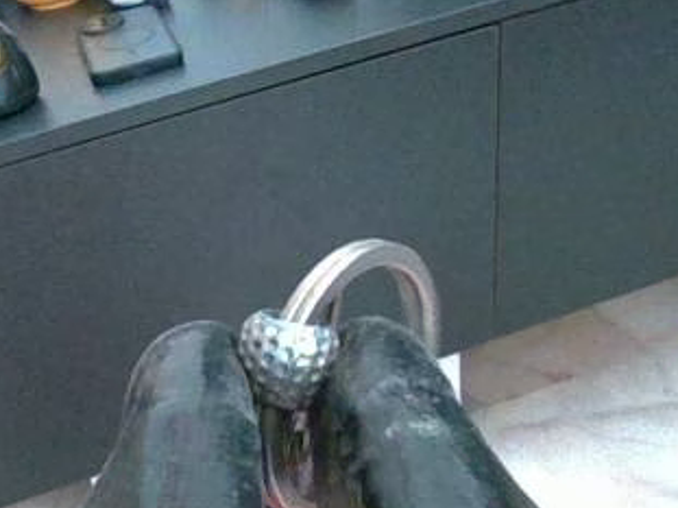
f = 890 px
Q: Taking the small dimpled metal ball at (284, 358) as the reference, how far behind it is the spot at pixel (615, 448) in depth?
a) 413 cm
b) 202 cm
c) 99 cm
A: c
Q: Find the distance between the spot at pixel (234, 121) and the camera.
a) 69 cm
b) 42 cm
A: a
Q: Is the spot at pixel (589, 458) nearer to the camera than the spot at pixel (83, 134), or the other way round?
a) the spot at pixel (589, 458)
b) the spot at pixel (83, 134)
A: b
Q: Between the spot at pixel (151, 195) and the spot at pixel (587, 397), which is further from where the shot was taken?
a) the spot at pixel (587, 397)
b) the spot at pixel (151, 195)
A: a
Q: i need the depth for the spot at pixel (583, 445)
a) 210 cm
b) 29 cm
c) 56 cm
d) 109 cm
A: d
